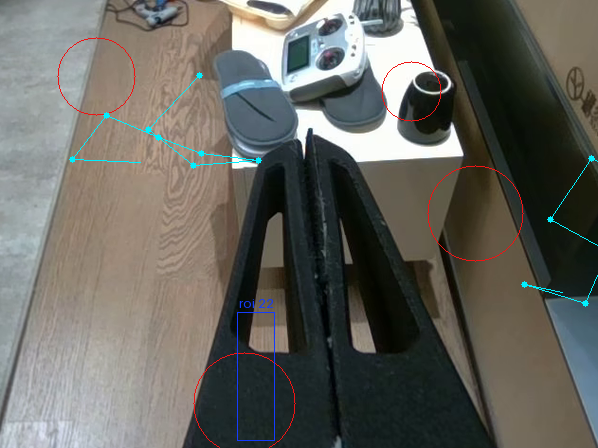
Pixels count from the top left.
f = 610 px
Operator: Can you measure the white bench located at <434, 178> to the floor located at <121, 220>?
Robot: 74.1 cm
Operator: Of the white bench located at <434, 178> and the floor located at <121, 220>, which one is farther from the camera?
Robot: The floor is more distant.
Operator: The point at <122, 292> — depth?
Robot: About 130.2 cm from the camera.
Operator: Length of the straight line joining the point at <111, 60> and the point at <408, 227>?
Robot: Roughly 110.6 cm in a straight line.
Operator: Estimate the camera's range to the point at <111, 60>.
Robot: Looks like 178.4 cm.
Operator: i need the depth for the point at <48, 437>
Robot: Looks like 111.8 cm.
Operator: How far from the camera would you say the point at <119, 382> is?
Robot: It's 118.1 cm away.
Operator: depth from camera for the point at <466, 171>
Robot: The camera is 118.6 cm from the point at <466, 171>.
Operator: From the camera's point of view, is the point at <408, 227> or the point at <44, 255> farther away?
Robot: It's the point at <44, 255>.
